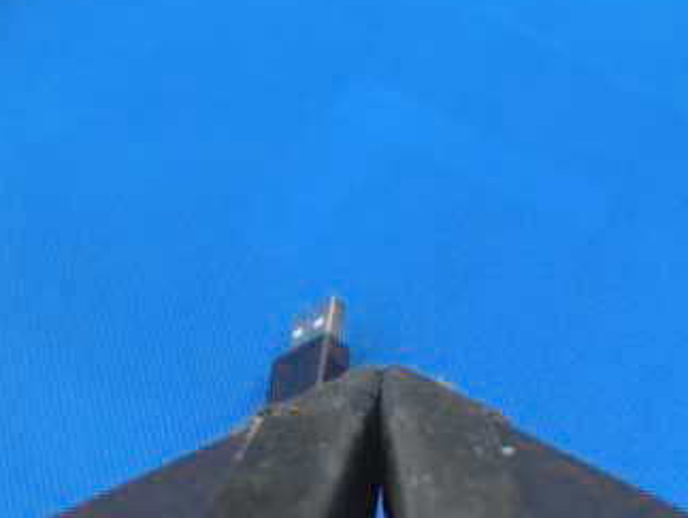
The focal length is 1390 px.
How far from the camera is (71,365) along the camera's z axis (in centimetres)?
32.3

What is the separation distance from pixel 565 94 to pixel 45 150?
16.2cm

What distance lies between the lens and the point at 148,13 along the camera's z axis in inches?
16.63

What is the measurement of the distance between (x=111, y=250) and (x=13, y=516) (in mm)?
83

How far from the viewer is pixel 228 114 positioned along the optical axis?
0.397m

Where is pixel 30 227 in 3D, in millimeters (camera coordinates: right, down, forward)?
(-79, -8, 353)

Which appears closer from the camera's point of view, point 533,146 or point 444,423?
point 444,423

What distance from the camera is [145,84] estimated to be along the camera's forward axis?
0.400 metres

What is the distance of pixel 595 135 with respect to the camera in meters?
0.424

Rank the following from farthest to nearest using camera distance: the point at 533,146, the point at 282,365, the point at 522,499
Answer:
the point at 533,146, the point at 282,365, the point at 522,499

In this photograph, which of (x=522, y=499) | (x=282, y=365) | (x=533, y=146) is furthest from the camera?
(x=533, y=146)

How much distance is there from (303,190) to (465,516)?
28.3 cm

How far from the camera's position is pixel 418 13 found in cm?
44.8

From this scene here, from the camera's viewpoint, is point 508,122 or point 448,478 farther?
point 508,122

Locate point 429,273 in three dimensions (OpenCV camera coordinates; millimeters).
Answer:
(23, 4, 370)

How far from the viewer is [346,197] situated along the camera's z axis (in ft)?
1.258

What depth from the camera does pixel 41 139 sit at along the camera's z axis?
0.376 m

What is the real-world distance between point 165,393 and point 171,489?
0.709ft

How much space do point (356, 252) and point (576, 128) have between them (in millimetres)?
95

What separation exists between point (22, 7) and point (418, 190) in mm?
130

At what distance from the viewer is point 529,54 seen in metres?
0.446

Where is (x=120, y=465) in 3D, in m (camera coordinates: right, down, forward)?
(-0.049, 0.046, 0.306)

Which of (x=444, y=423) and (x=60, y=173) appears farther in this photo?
(x=60, y=173)
